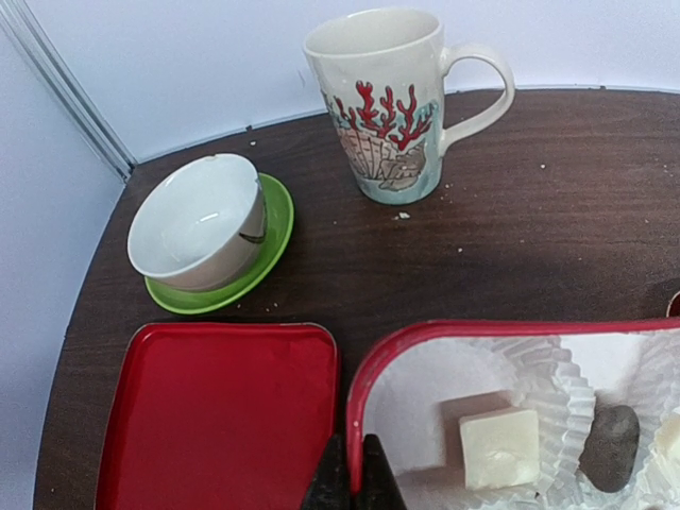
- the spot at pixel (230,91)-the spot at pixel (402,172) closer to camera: the spot at pixel (402,172)
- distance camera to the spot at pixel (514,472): 10.0 centimetres
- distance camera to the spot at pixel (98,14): 28.4 centimetres
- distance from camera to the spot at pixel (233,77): 38.5 centimetres
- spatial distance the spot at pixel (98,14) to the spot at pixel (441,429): 52.0 centimetres
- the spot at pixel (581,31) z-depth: 29.7 centimetres
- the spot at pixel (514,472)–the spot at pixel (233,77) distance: 46.3 centimetres
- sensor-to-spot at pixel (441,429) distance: 10.7 centimetres
